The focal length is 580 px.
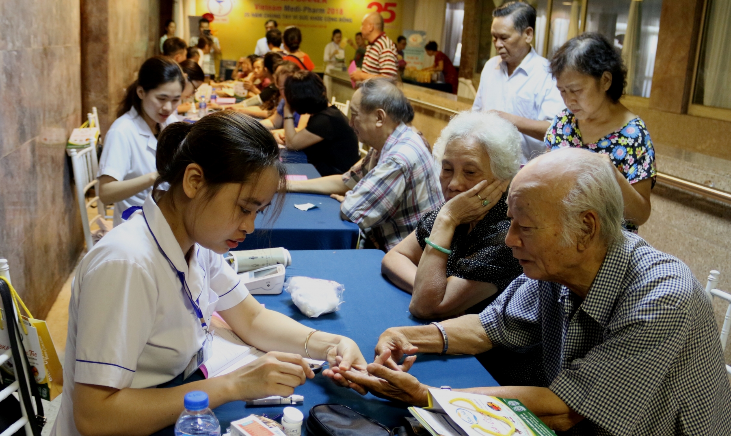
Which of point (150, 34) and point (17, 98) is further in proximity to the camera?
point (150, 34)

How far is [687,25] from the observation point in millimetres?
5793

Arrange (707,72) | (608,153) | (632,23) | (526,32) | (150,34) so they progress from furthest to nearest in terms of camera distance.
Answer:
1. (150,34)
2. (632,23)
3. (707,72)
4. (526,32)
5. (608,153)

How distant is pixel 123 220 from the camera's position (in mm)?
2713

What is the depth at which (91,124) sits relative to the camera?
430 centimetres

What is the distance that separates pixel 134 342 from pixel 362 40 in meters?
14.3

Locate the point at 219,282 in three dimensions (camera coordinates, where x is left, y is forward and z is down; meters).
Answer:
(0.39, 1.54, 0.17)

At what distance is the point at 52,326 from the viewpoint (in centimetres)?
326

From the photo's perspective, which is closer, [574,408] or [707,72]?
[574,408]

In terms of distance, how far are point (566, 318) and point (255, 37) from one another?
52.3 ft

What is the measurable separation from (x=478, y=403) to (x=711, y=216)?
218 cm

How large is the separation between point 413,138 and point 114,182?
5.04 feet

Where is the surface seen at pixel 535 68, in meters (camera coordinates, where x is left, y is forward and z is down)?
(-1.01, 3.43, -0.88)

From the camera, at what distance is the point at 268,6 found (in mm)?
16000

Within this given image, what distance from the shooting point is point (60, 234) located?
3736 mm

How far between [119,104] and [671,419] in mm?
5213

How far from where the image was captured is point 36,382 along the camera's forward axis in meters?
1.36

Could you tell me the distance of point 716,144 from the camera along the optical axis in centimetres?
555

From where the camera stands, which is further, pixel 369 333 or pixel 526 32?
pixel 526 32

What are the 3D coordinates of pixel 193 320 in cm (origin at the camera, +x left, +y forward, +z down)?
(39, 131, 23)

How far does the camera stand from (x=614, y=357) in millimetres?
1236

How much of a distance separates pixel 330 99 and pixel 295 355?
9.83 meters

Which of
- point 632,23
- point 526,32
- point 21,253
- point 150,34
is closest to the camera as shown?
point 21,253
